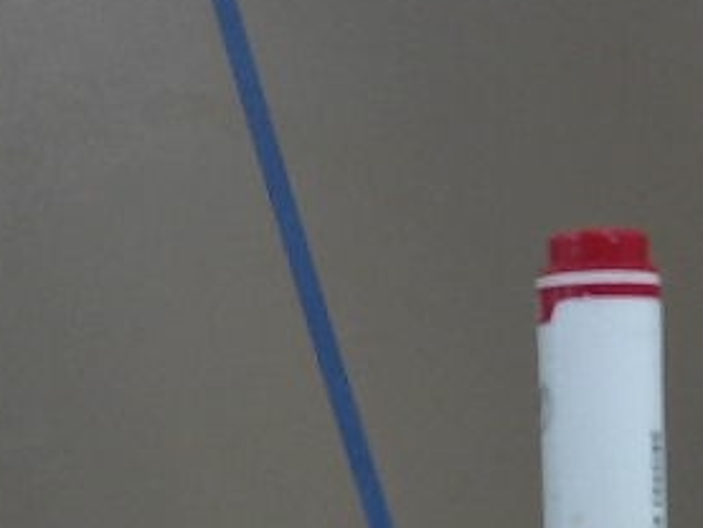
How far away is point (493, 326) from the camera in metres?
0.40

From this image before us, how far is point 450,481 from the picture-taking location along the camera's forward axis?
404 mm

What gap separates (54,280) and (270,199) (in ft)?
0.30

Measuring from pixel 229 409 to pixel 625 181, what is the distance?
16.4 centimetres

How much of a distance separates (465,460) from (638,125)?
0.13 meters

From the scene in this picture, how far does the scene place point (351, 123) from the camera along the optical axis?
42.3 cm

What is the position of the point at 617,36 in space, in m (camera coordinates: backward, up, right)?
(-0.393, 0.076, 0.088)

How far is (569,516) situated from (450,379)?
0.28m

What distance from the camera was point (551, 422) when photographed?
0.13 meters

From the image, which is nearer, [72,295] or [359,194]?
[359,194]

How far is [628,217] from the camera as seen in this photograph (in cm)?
38.8

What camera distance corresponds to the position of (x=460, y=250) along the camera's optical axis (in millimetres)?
406

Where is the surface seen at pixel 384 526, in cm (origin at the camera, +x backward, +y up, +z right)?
(-41.3, -9.3, 1.1)

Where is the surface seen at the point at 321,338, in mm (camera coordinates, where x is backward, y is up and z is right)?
(-424, -27, -11)

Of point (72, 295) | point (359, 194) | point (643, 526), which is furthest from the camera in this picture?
point (72, 295)

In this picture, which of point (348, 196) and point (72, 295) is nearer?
point (348, 196)

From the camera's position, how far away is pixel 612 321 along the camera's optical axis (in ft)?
0.40

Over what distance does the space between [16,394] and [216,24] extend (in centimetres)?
15.8

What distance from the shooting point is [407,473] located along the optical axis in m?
0.41

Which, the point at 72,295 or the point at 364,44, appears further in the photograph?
the point at 72,295

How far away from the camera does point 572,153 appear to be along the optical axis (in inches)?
15.56

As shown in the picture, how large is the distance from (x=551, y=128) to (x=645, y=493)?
28.6cm

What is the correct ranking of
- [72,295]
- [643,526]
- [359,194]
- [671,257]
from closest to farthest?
[643,526]
[671,257]
[359,194]
[72,295]
